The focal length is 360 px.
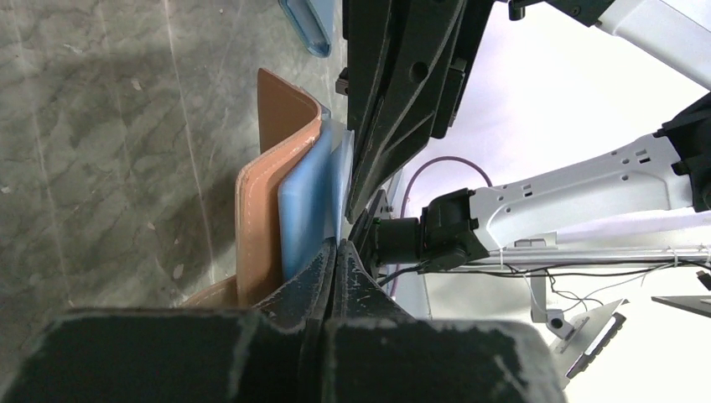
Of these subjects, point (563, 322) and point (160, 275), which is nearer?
point (160, 275)

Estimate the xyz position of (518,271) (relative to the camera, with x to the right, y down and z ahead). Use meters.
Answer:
(0.352, 0.145, 0.773)

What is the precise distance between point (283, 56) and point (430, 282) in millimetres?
924

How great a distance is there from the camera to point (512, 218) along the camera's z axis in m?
0.396

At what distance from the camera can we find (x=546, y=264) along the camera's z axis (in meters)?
0.764

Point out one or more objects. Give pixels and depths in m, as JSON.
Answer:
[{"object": "card holder", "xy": [262, 211], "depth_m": 0.111}]

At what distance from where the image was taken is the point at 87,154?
14.9 cm

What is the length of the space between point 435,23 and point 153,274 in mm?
175

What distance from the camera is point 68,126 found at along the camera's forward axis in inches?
5.62

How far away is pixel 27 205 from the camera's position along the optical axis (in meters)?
0.128

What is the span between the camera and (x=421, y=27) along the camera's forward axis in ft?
0.521

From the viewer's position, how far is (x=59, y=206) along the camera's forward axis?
0.451ft

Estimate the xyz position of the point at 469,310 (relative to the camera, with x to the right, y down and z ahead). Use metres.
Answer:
(0.363, 0.337, 1.144)

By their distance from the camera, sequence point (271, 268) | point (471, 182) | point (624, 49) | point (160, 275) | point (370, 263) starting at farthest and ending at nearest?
point (471, 182), point (624, 49), point (370, 263), point (160, 275), point (271, 268)

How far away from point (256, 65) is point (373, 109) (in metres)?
0.141

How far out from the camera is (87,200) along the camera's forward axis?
14.8cm

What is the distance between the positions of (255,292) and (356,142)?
9.3cm

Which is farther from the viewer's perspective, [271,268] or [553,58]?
[553,58]
